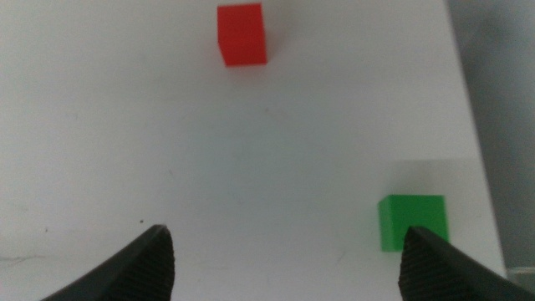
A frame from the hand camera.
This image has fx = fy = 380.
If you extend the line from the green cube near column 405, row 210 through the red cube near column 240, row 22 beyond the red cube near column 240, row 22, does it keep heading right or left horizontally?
Left
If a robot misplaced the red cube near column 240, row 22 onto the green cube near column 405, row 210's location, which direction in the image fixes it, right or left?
Left
